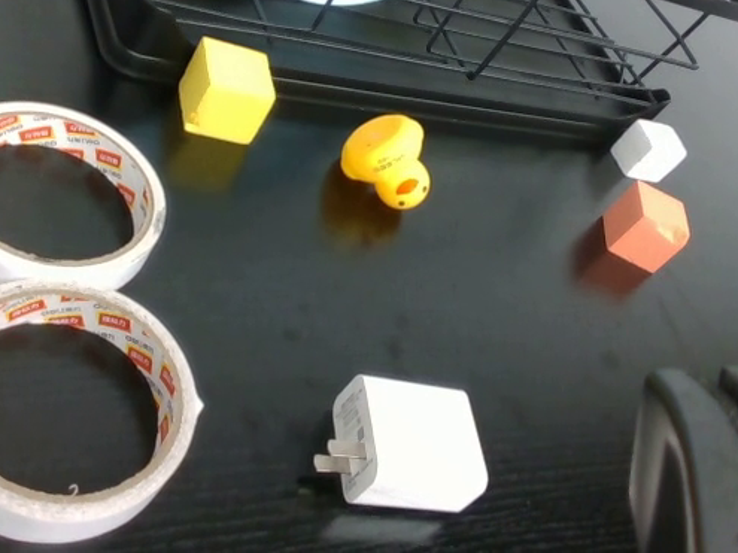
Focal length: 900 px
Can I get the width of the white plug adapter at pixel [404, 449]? 5.8 centimetres.
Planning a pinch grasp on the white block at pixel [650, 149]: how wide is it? 5.0 centimetres.
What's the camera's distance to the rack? 62.5 centimetres.
